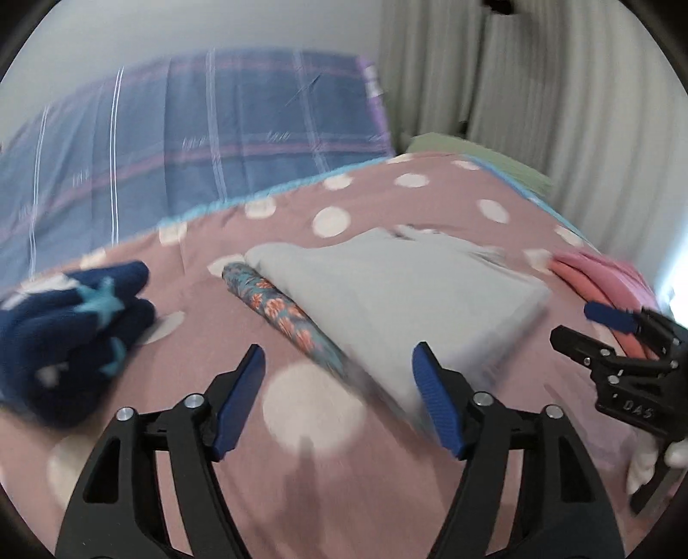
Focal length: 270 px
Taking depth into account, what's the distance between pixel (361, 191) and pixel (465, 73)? 822 millimetres
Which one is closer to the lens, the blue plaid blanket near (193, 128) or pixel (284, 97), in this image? the blue plaid blanket near (193, 128)
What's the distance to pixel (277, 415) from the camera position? 150 millimetres
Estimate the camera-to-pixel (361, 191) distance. 528 millimetres
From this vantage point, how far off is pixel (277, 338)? 203 millimetres
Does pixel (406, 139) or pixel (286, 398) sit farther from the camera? pixel (406, 139)
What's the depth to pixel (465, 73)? 735 millimetres
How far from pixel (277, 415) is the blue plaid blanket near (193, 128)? 734 millimetres
